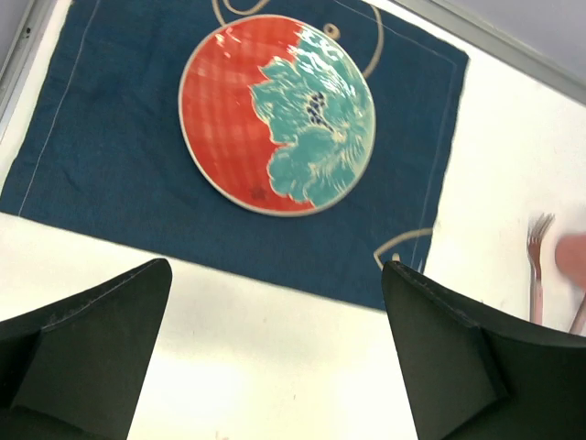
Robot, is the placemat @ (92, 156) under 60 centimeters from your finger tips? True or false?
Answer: True.
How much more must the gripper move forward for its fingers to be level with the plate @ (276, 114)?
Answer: Around 27 centimeters.
